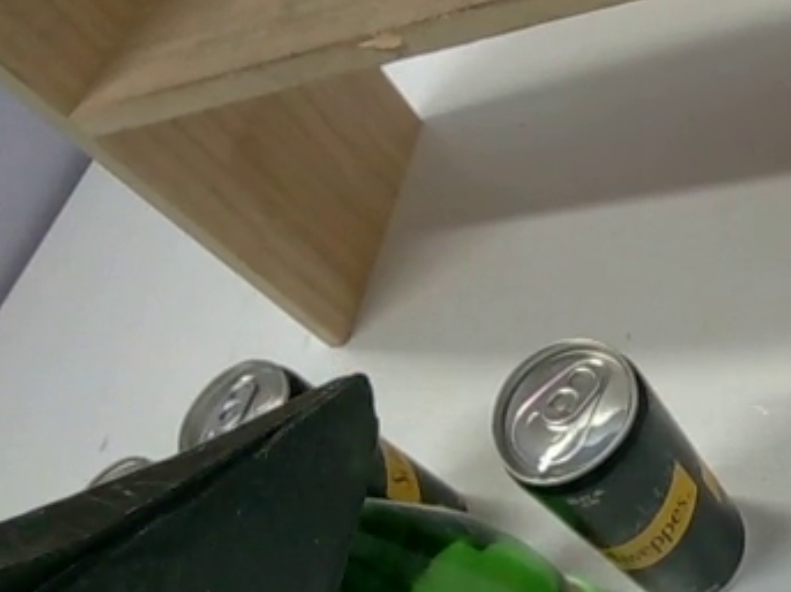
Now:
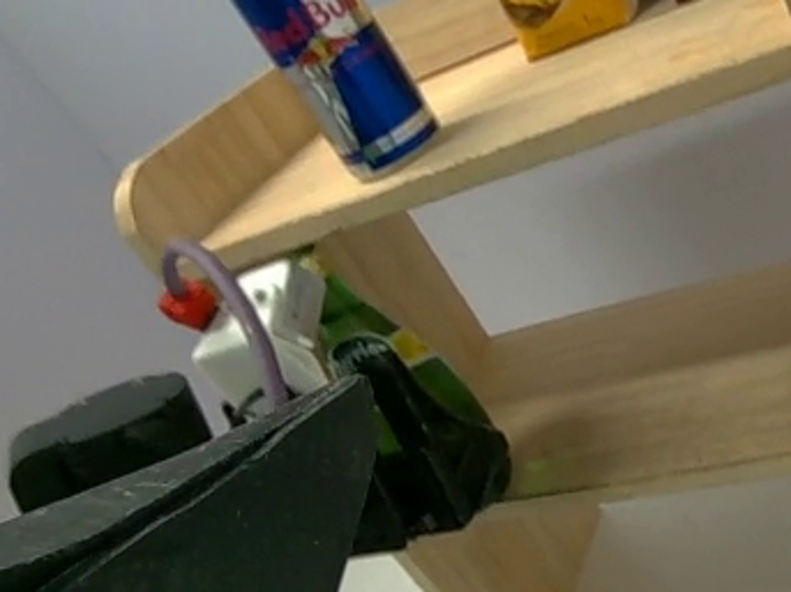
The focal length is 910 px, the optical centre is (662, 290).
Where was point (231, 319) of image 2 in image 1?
out of view
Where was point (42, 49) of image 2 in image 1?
out of view
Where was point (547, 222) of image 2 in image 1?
out of view
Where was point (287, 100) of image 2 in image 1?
out of view
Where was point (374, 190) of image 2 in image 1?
out of view
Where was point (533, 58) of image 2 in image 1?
out of view
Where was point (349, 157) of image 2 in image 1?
out of view
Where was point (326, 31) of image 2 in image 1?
out of view
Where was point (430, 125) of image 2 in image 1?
out of view
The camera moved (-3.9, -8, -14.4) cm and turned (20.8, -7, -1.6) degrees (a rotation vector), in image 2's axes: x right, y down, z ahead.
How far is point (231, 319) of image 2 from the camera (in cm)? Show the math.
In image 1: out of view, so can't triangulate
Estimated depth ~ 42.8 cm
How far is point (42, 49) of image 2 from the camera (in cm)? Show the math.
In image 1: out of view, so can't triangulate
Estimated depth ~ 88.4 cm
